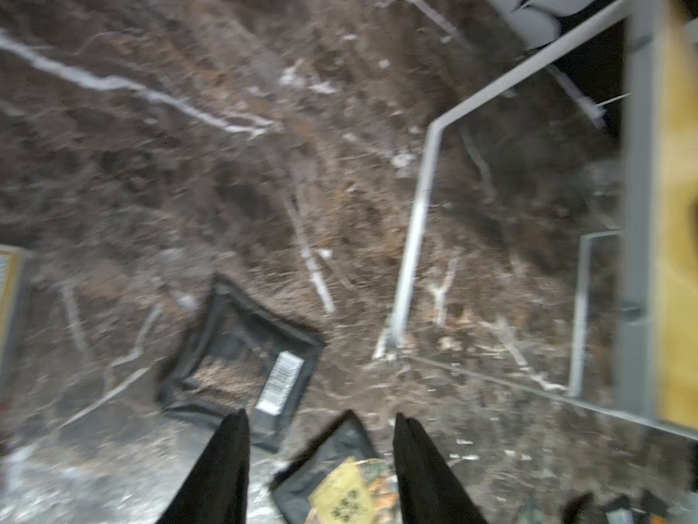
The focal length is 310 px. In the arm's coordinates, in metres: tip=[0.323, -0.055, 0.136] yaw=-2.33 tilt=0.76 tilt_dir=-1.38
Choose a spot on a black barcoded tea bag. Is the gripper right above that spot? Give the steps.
Black barcoded tea bag: at (245, 361)
Going straight down, the gripper lands at: (244, 363)
Offset right in the picture ≈ 0.000 m
Offset up in the picture ≈ 0.001 m
Picture right, in the arm's axes = (cos(yaw), sin(yaw)) = (cos(-2.33), sin(-2.33)) = (-0.688, -0.725)
Picture up, in the arm's axes = (-sin(yaw), cos(yaw)) = (0.725, -0.688)
Move = offset right * picture right + offset up * picture up = 0.000 * (-0.688, -0.725) + 0.001 * (0.725, -0.688) = (0.001, -0.001) m
New position = tip + move = (0.323, -0.055) + (0.001, -0.001) = (0.324, -0.056) m
Length of the move = sqrt(0.001^2 + (-0.001)^2) = 0.001 m
Lined up (within 0.02 m)? 0.001 < 0.02, so yes
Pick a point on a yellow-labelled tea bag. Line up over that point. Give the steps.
Yellow-labelled tea bag: at (341, 495)
Going straight down, the gripper lands at: (244, 363)
Offset right in the picture ≈ 0.071 m
Offset up in the picture ≈ -0.092 m
Picture right, in the arm's axes = (cos(yaw), sin(yaw)) = (cos(-2.33), sin(-2.33)) = (-0.688, -0.725)
Picture up, in the arm's axes = (-sin(yaw), cos(yaw)) = (0.725, -0.688)
Move = offset right * picture right + offset up * picture up = 0.071 * (-0.688, -0.725) + (-0.092) * (0.725, -0.688) = (-0.116, 0.012) m
New position = tip + move = (0.323, -0.055) + (-0.116, 0.012) = (0.207, -0.043) m
Length of the move = sqrt((-0.116)^2 + 0.012^2) = 0.117 m
Already lined up (within 0.02 m)? 0.117 >= 0.02, so no
